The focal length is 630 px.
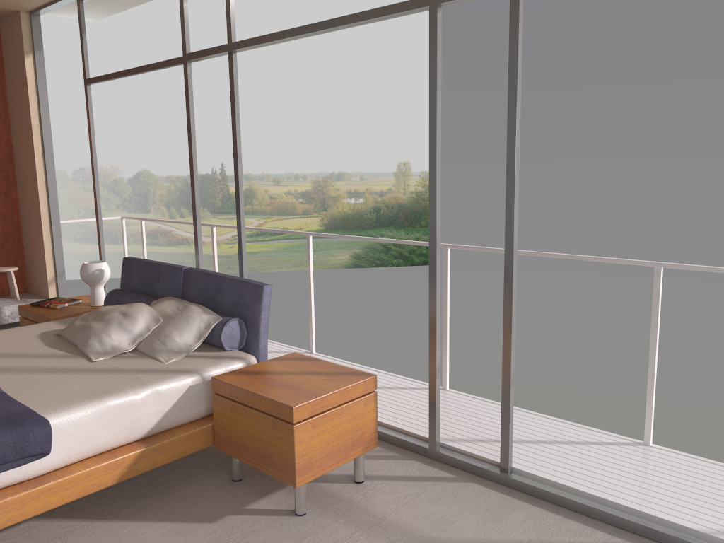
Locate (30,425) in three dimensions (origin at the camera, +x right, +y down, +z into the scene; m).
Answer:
(-1.39, 0.64, 2.62)

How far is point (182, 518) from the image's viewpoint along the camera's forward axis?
292 cm

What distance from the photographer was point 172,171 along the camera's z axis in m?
22.8

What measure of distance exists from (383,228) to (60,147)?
1198 centimetres

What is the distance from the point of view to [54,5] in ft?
19.2

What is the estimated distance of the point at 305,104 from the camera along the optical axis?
75.6ft

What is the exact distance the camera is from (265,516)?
115 inches

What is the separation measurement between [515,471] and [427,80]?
2199 cm

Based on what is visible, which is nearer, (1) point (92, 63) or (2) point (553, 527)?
(2) point (553, 527)

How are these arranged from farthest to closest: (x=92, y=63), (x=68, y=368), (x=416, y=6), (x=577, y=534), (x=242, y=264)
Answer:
(x=92, y=63) → (x=242, y=264) → (x=68, y=368) → (x=416, y=6) → (x=577, y=534)

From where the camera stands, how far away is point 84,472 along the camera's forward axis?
2.77 meters

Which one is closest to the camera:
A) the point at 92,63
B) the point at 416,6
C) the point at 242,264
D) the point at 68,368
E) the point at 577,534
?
the point at 577,534

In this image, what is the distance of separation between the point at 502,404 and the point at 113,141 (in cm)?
2208

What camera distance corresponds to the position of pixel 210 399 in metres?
3.29

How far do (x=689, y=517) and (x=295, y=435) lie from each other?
1.75 metres

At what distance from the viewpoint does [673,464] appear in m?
3.19

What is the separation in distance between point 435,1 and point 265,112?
2072 cm

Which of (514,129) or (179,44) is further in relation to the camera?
(179,44)

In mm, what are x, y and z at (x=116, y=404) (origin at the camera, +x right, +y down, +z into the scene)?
(-1140, 619, 2910)

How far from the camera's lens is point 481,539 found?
2.72m

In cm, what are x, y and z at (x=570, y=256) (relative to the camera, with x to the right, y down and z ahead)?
(118, -9, 357)

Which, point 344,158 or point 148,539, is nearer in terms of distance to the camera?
point 148,539

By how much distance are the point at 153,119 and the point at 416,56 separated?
9834 mm
